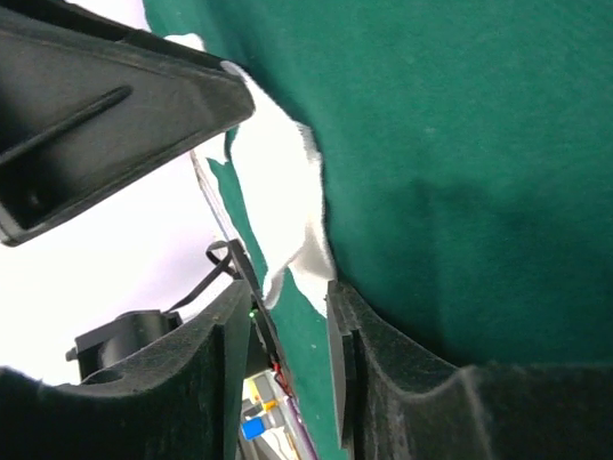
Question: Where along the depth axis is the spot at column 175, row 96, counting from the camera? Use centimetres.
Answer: 13.3 centimetres.

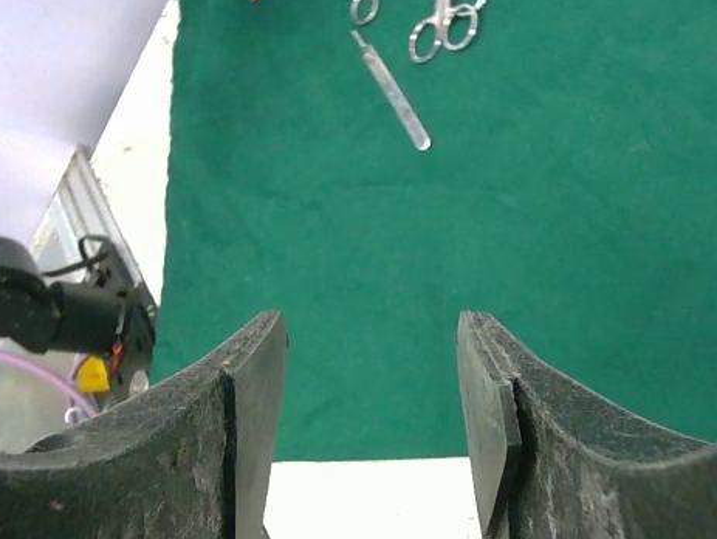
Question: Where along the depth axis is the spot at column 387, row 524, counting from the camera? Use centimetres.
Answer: 33.4 centimetres.

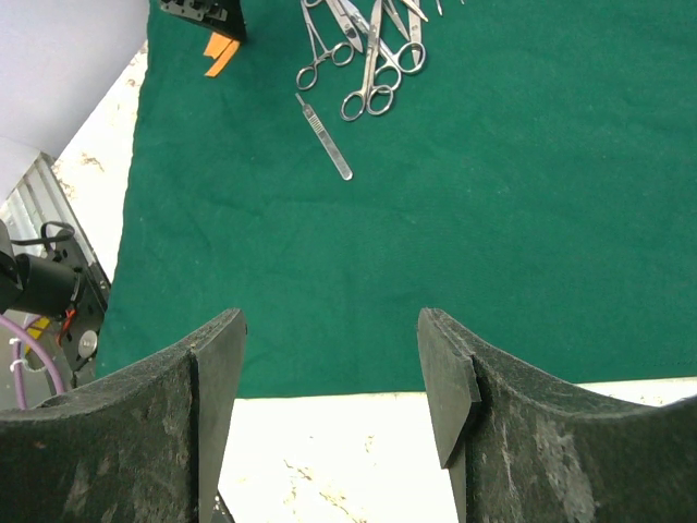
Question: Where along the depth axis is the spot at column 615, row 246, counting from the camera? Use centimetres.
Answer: 25.6 centimetres.

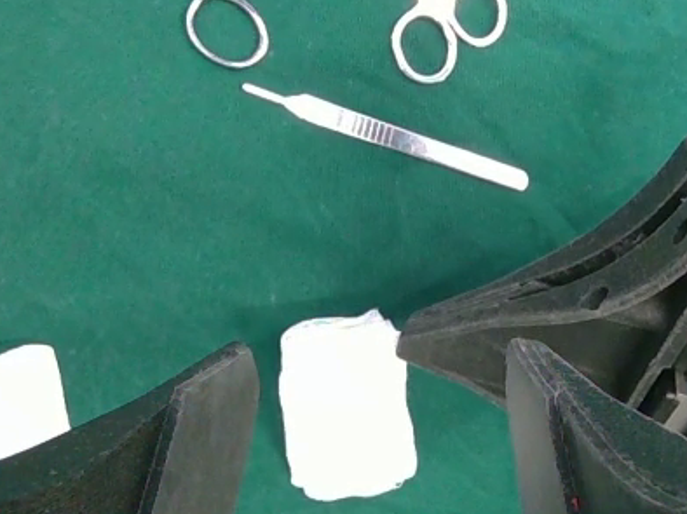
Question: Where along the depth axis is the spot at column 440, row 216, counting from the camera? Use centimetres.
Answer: 27.8 centimetres.

